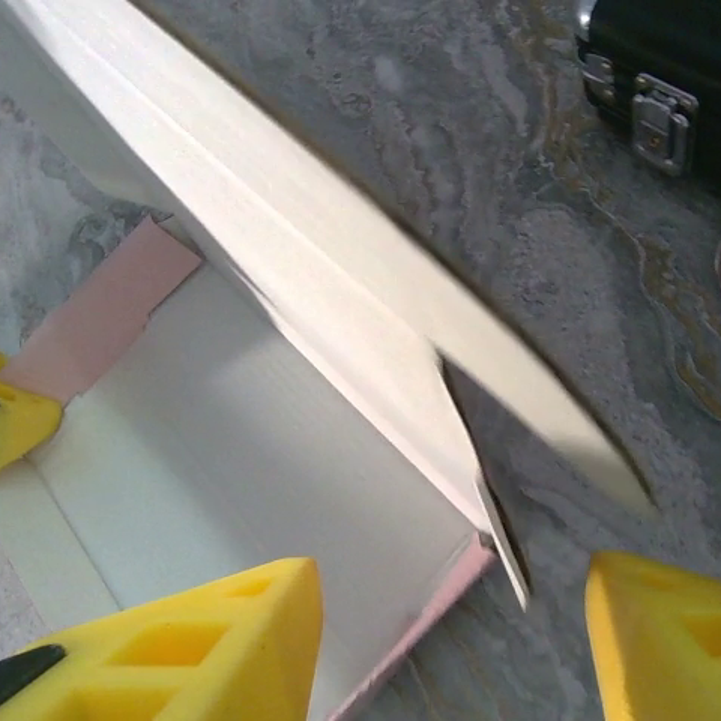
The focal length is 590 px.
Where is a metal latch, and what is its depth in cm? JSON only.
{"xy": [664, 111], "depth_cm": 21.1}
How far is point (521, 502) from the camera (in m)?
0.22
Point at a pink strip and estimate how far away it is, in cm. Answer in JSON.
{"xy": [87, 334], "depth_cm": 27.8}
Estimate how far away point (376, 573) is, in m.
0.23
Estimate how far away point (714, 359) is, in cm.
21.8
